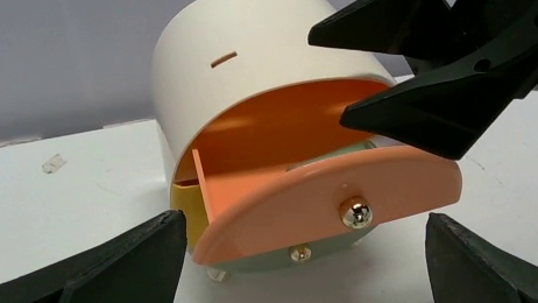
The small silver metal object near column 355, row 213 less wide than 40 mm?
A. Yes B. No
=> A.
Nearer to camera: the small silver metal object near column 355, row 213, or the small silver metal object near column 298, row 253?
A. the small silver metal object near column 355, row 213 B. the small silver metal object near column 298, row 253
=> A.
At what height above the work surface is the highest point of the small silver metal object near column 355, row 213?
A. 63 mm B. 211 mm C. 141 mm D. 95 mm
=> B.
